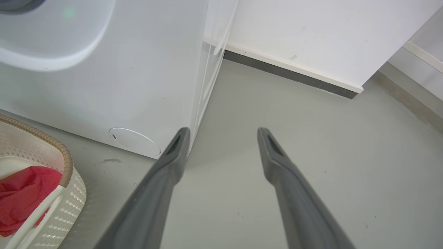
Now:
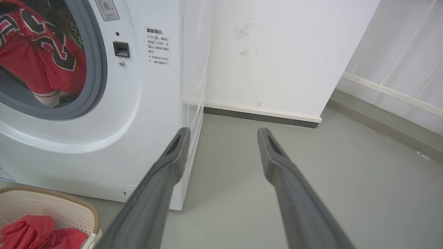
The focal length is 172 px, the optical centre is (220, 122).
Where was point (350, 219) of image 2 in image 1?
[375, 210]
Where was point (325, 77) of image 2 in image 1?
[390, 34]
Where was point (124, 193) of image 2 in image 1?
[114, 136]
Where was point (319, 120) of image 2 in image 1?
[360, 90]
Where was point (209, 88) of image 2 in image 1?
[235, 24]
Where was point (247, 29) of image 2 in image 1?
out of view
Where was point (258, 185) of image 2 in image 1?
hidden
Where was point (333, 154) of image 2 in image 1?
[367, 132]
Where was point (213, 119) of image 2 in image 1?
[232, 67]
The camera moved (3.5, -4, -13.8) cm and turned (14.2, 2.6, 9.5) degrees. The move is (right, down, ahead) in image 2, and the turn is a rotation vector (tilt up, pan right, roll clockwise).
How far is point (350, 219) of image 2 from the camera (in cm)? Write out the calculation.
Match in image 1: (375, 210)
Lens distortion: too large to triangulate
Depth by eye: about 58.0 cm
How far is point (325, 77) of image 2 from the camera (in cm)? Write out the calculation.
Match in image 1: (390, 34)
Lens distortion: too large to triangulate
Depth by eye: about 85.7 cm
